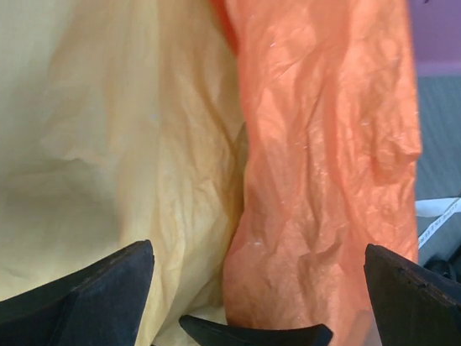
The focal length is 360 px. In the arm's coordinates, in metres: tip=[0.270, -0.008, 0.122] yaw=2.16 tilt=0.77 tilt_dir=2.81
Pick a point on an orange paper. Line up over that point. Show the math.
Orange paper: pixel (329, 81)
Going straight down, the gripper lands at: (152, 173)
Offset right in the image ≈ 0.115 m
Offset up in the image ≈ 0.050 m
Image right, in the arm's axes = (cos(yaw), sin(yaw)) = (cos(2.16), sin(2.16)) = (-0.556, 0.831)
Image up, in the arm's axes = (-sin(yaw), cos(yaw)) = (-0.831, -0.556)
Move = offset right · image right + offset up · image up = 0.115 · (-0.556, 0.831) + 0.050 · (-0.831, -0.556) = (-0.105, 0.068) m
New position = tip + move = (0.270, -0.008) + (-0.105, 0.068) = (0.165, 0.060) m
Distance to move = √((-0.105)² + 0.068²) = 0.125 m
Already lined up (within 0.02 m)? 0.125 ≥ 0.02, so no
